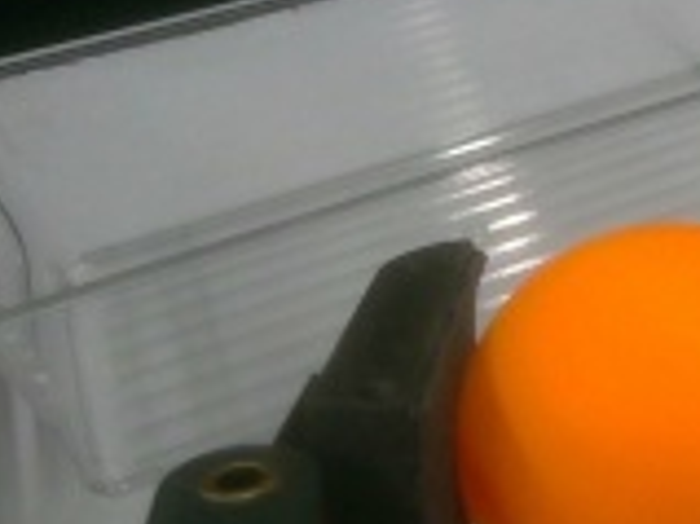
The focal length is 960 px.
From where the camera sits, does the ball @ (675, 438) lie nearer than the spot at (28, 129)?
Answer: yes
